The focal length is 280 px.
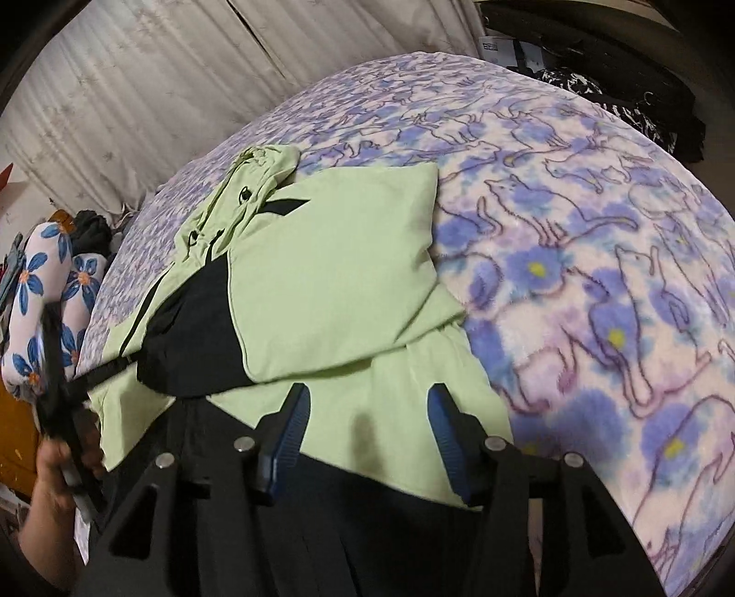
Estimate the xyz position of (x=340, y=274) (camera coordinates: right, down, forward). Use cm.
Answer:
(-2.1, -3.1, 20.7)

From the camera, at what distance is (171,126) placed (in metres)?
0.865

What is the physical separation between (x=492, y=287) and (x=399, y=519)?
6.08 inches

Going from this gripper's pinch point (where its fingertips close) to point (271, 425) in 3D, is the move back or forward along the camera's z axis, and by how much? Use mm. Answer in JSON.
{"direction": "back", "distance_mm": 44}

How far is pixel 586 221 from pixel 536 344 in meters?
0.129

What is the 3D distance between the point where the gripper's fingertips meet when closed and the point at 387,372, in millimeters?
34

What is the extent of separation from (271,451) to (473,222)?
22.1 cm

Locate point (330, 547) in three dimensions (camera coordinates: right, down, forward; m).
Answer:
(-0.022, 0.131, 0.119)

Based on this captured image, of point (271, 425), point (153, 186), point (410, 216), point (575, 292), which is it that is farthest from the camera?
point (153, 186)

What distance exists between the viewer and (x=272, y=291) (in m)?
0.236

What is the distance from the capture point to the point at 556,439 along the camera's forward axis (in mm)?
110

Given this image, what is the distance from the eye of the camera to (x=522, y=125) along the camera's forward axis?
264 mm

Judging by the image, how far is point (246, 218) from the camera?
341 mm

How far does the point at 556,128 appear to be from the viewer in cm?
23.7

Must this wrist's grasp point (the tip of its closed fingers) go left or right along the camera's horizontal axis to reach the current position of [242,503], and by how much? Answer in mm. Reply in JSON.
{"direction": "left", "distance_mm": 30}

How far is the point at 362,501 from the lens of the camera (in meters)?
0.130

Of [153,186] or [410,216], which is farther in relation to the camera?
[153,186]

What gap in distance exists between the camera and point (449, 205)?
0.242 metres

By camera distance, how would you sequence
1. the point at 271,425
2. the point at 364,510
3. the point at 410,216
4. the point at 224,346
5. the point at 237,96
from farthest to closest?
the point at 237,96 → the point at 224,346 → the point at 410,216 → the point at 364,510 → the point at 271,425

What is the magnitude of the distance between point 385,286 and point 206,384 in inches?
7.43

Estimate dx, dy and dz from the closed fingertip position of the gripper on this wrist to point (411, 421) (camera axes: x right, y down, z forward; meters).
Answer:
(0.022, 0.019, 0.011)

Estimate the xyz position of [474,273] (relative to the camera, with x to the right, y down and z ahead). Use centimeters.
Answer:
(7.7, -3.1, 19.4)

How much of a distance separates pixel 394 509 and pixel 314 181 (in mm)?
356

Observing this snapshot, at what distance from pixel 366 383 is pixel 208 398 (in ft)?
0.519

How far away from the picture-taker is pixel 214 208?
0.443 meters

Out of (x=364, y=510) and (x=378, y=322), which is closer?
(x=364, y=510)

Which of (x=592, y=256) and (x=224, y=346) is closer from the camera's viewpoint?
(x=592, y=256)
